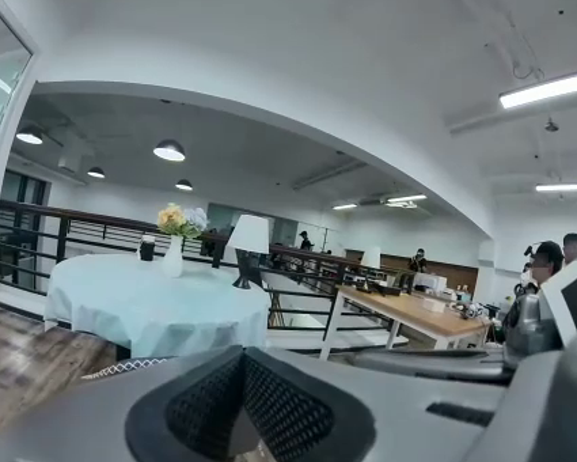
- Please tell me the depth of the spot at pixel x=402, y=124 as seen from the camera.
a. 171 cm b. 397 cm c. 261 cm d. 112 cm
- c
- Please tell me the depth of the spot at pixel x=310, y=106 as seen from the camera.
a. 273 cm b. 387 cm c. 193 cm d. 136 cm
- c
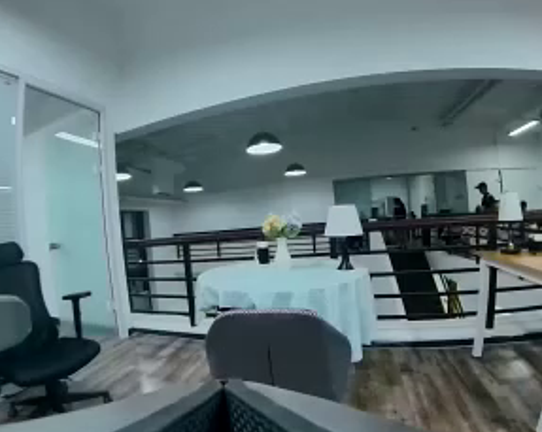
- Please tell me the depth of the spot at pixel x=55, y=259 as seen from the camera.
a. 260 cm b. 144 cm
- a
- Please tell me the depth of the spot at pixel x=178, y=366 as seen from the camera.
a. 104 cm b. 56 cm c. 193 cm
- c
